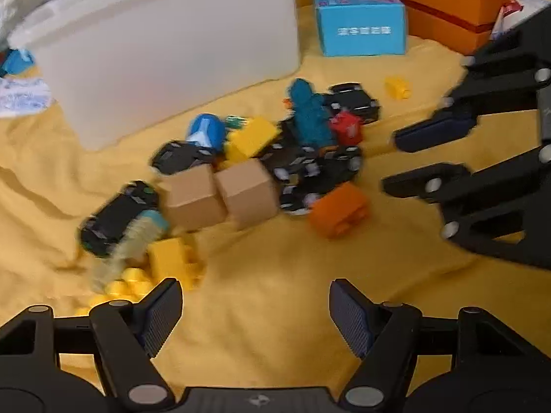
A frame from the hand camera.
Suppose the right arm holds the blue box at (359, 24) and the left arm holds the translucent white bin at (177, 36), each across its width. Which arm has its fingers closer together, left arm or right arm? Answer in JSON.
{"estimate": "right arm"}
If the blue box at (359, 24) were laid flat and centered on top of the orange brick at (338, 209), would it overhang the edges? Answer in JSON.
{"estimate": "yes"}
